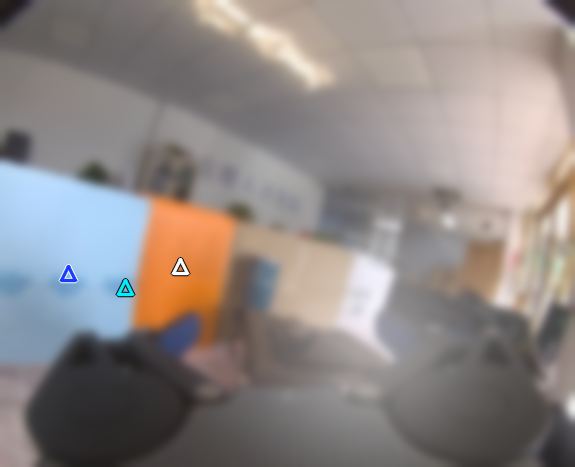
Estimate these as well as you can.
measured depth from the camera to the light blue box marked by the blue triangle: 26.6 centimetres
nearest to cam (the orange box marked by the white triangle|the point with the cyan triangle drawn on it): the point with the cyan triangle drawn on it
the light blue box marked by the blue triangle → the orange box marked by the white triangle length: 22.8 centimetres
